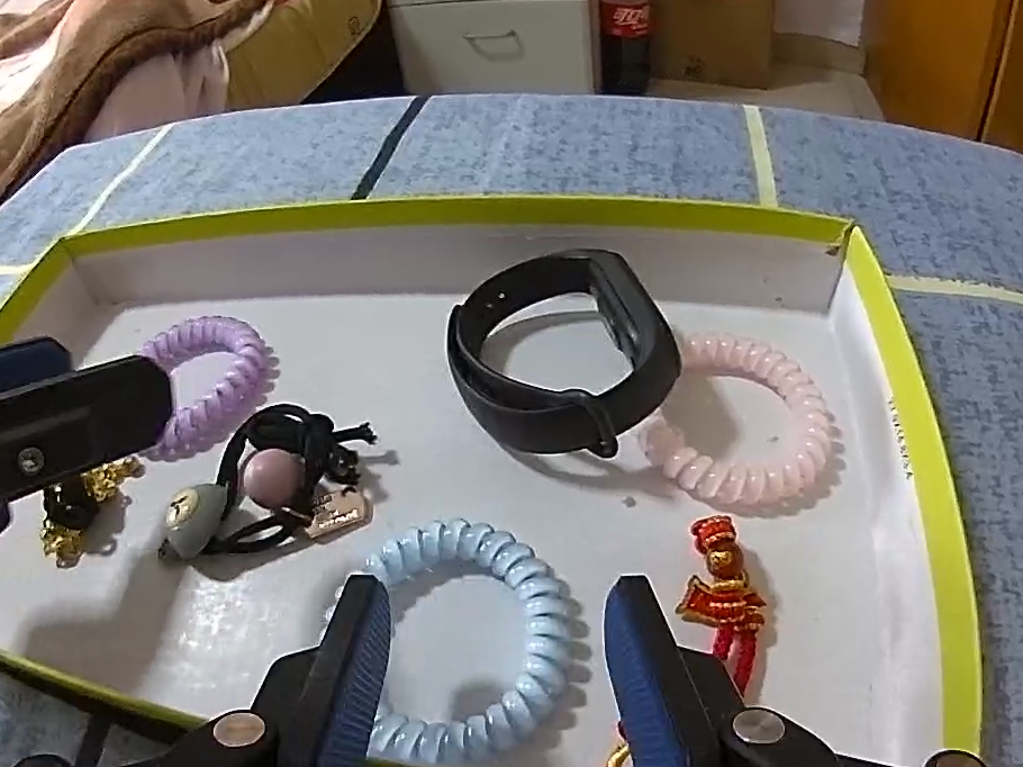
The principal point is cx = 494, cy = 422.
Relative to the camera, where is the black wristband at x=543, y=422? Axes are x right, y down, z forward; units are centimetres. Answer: (1.1, 0.0, 15.4)
